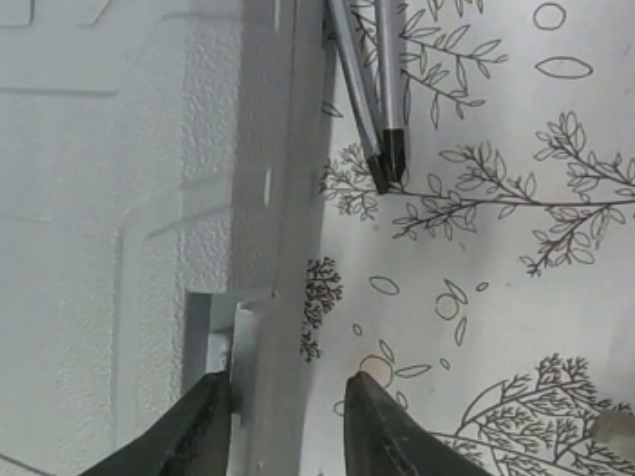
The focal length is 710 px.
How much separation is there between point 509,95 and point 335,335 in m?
0.071

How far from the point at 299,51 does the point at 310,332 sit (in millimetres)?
71

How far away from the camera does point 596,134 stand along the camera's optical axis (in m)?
0.152

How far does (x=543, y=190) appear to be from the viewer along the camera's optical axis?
6.21 inches

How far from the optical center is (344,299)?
0.594ft

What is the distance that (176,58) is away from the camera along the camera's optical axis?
0.463 feet

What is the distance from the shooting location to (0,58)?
160 millimetres

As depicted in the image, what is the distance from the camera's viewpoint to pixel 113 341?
0.506 ft

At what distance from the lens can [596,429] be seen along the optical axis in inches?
5.52

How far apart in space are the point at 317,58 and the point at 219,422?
93mm

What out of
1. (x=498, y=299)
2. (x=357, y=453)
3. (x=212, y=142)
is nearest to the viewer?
(x=357, y=453)

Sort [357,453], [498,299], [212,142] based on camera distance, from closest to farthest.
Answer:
[357,453] → [212,142] → [498,299]

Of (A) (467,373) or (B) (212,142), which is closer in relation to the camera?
(B) (212,142)

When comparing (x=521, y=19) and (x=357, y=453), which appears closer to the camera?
(x=357, y=453)

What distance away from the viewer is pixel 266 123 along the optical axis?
15.0 cm

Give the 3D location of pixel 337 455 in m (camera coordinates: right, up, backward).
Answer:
(0.005, -0.058, -0.185)

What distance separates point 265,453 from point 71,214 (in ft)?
0.232

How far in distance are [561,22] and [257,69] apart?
0.065 meters

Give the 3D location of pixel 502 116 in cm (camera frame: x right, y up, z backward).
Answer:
(4.1, 2.6, -16.1)

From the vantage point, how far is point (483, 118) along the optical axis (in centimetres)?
16.3

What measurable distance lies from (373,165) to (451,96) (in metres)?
0.023

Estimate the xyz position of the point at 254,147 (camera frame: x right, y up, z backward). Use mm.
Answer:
(-13, 18, -148)
